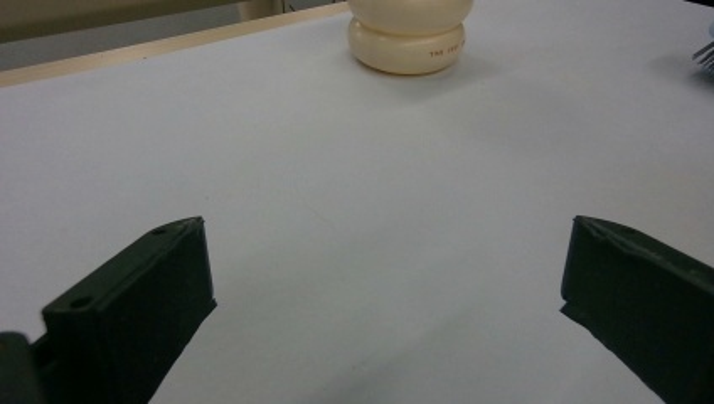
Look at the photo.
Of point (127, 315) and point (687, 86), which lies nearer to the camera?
Point (127, 315) is closer to the camera.
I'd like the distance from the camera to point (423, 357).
Looks like 15 cm.
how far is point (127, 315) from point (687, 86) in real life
About 42 cm.
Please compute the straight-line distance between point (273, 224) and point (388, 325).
roughly 8 cm
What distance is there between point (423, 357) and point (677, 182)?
Around 20 cm, point to point.
